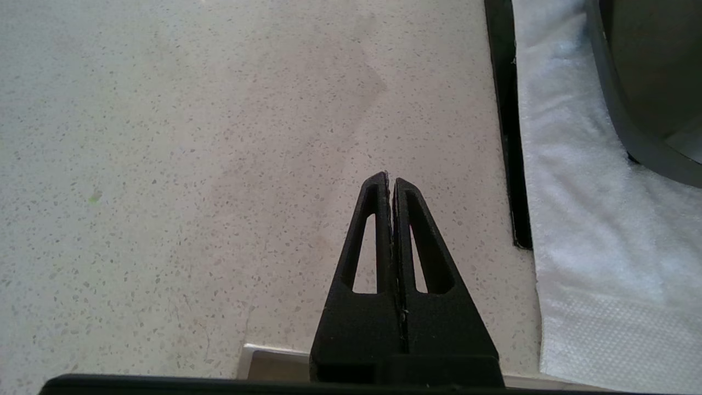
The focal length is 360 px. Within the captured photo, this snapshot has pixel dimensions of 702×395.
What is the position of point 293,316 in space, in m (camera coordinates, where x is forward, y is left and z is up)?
(0.285, 0.047, -0.091)

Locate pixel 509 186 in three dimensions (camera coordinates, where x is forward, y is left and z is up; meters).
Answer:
(0.344, -0.152, 0.015)

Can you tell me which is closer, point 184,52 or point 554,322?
point 554,322

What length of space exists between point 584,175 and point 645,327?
5.56 inches

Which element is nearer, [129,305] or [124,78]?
[129,305]

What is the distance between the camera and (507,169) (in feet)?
1.167

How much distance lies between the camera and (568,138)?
14.38 inches

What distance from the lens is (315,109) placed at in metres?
0.389

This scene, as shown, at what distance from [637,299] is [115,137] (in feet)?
1.654

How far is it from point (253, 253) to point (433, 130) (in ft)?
0.729

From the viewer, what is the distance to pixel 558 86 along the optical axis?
0.396 metres

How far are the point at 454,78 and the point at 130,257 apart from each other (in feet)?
1.265

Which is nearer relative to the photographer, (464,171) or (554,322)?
(554,322)

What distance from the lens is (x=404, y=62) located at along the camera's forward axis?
43.5 cm

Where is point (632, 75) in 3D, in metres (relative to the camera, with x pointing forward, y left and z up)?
(0.319, -0.252, 0.114)

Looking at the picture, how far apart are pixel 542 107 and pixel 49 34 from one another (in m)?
0.591

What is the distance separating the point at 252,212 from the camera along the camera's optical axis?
1.073 ft

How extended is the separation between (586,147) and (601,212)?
73 millimetres

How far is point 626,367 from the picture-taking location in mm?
271

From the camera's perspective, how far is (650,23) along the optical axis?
0.321 m

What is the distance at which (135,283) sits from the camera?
0.294m
